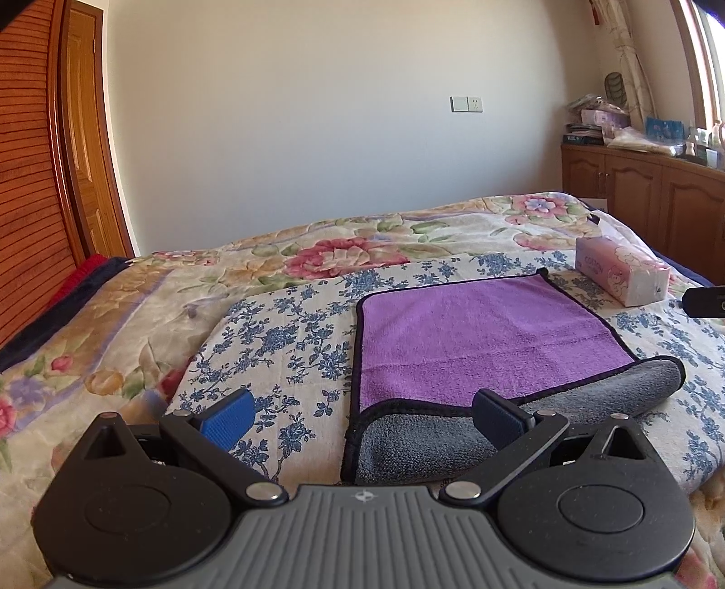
(1) Depth of the floral bedspread @ 113,326 from the viewer (millimeters)? Just the number.
Solution: 484
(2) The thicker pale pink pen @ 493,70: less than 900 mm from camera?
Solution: thicker pale pink pen not visible
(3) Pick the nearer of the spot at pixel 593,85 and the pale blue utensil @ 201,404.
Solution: not in frame
(4) Give an estimate of the distance between the spot at pixel 401,515 and the spot at pixel 128,374. (in millimeters) Just the number.
Solution: 485
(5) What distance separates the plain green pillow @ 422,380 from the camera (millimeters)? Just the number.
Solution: plain green pillow not visible
(6) Which of these is closer to the viewer: the blue-flowered cloth @ 281,335 or the spot at pixel 262,435?
Solution: spot at pixel 262,435
